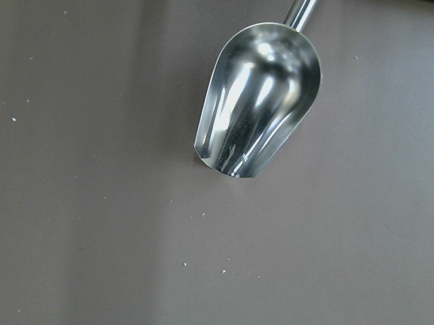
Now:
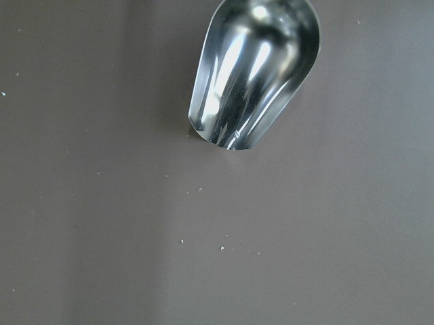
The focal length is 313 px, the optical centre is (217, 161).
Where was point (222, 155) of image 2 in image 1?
[225, 182]
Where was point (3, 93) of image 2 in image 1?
[13, 119]
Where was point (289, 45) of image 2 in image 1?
[291, 80]
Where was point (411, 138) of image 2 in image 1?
[405, 167]
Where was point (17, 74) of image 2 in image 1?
[27, 100]
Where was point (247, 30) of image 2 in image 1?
[252, 64]
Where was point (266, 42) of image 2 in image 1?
[270, 77]
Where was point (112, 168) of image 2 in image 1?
[118, 193]
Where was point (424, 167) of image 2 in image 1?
[417, 195]
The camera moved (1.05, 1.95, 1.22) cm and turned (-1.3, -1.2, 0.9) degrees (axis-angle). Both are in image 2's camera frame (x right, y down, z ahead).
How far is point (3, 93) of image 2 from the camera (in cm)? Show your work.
Same point in image 1: (13, 119)
Lens distortion: small
Without the rotation = (13, 119) rotated by (1.3, 1.2, -0.9) degrees = (21, 115)
Shift in y = 115 - 93 = 22 px
Pixels from centre = 115 - 161 = -46 px
Depth = (focal length * move down - pixels from centre * move ahead) / shift = (313 * 1.95 - (-46) * 1.22) / 22 = (610.35 - (-56.12)) / 22 = 666.47 / 22 = 30.3 cm
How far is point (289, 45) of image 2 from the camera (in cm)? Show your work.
Same point in image 1: (291, 80)
Lens distortion: small
Without the rotation = (291, 80) rotated by (1.3, 1.2, -0.9) degrees = (297, 71)
Shift in y = 71 - 45 = 26 px
Pixels from centre = 71 - 161 = -90 px
Depth = (focal length * move down - pixels from centre * move ahead) / shift = (313 * 1.95 - (-90) * 1.22) / 26 = (610.35 - (-109.8)) / 26 = 720.15 / 26 = 27.7 cm
